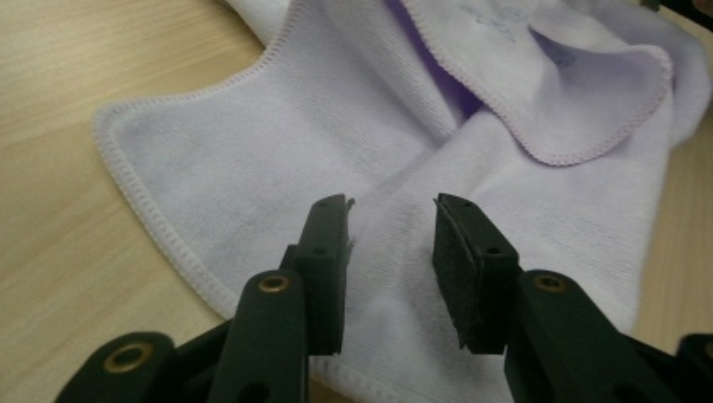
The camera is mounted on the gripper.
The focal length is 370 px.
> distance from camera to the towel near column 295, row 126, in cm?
16.4 centimeters
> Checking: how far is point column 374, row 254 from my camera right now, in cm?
11.8 centimeters
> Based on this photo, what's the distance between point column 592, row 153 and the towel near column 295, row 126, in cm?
14.7 centimeters
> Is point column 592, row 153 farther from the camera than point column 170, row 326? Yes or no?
yes
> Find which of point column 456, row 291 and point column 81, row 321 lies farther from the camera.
point column 81, row 321
